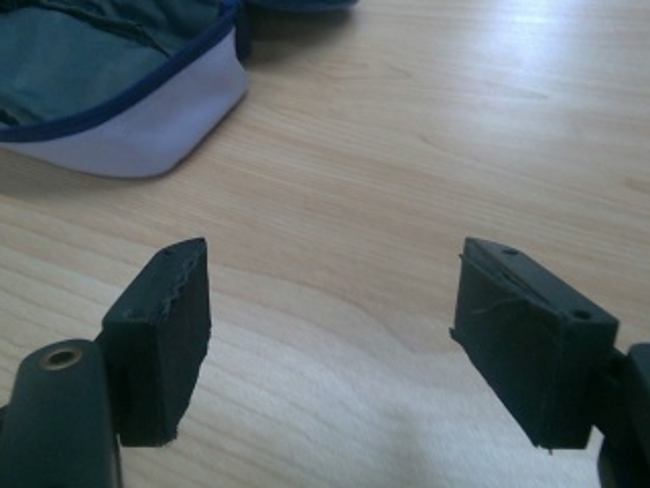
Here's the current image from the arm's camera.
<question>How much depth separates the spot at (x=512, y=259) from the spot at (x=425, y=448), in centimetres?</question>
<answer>From the camera, the spot at (x=425, y=448) is more distant than the spot at (x=512, y=259) by 4.9cm.</answer>
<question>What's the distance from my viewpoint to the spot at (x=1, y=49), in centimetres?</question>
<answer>The spot at (x=1, y=49) is at a depth of 26.0cm.</answer>
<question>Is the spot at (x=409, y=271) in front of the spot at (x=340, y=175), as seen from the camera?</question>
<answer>Yes.</answer>
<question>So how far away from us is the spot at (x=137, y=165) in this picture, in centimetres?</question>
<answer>From the viewpoint of this photo, the spot at (x=137, y=165) is 19.7cm away.</answer>
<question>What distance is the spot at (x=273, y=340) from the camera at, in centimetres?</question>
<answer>From the lens, the spot at (x=273, y=340) is about 16.0cm away.</answer>
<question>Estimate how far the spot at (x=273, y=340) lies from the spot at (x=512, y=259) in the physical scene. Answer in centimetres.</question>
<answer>Measured in 3D, the distance from the spot at (x=512, y=259) to the spot at (x=273, y=340) is 9.5cm.</answer>
